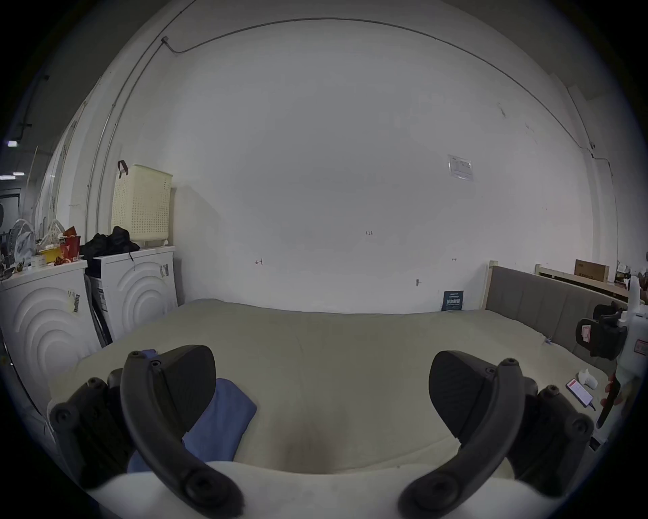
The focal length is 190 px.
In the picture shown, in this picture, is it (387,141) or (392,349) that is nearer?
(392,349)

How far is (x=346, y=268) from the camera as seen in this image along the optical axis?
1100mm

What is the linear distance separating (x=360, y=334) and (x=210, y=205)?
1165 mm

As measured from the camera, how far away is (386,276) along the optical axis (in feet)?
3.618

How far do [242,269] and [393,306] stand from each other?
965 mm

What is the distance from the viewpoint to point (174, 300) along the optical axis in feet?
3.294

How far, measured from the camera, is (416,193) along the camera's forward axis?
3.409 feet

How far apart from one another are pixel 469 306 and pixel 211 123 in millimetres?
2288

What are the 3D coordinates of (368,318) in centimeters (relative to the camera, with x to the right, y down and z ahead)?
(24.3, 32.0, 100.5)

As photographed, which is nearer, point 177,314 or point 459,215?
point 177,314

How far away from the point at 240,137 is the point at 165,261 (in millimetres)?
925

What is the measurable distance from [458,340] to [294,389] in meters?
0.736

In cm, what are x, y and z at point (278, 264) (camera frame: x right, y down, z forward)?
(-26.9, 2.4, 110.7)

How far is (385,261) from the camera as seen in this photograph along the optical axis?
109.3cm

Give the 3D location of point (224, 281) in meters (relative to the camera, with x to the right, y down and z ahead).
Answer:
(-0.649, 0.138, 1.128)

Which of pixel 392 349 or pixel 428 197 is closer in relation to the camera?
pixel 392 349

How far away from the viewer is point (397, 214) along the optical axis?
3.472ft

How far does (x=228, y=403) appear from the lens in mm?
342

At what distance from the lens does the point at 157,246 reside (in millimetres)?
945

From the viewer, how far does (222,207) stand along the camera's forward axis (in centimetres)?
107.0

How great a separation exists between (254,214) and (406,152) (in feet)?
3.320
